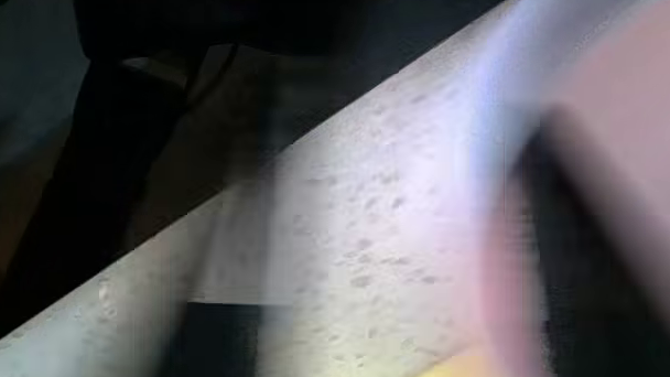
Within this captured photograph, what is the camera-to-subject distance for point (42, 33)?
0.438 feet

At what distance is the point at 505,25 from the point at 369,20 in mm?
33

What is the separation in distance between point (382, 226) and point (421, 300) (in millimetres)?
30

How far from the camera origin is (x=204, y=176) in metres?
0.160

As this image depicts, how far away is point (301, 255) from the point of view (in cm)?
18.4

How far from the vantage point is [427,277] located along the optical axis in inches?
7.75

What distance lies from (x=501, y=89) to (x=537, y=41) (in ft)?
0.045

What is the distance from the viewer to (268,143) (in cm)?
15.8

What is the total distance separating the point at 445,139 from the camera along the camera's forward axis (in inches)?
6.78

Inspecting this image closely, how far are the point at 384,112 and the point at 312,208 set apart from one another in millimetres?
30

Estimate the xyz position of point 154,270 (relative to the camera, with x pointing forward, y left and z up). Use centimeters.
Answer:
(17.9, 4.4, -2.0)

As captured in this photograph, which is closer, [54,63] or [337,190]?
[54,63]

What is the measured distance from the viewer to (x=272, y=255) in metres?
0.183

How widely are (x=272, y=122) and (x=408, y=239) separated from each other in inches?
2.10

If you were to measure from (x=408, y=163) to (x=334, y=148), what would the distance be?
1.9cm

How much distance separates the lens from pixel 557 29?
158mm

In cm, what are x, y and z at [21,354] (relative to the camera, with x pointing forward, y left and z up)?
(18.5, 7.9, -4.2)

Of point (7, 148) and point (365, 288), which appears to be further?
point (365, 288)

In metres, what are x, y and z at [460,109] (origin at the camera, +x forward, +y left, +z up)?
(0.168, -0.029, 0.019)

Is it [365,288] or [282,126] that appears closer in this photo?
[282,126]

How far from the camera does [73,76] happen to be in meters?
0.140
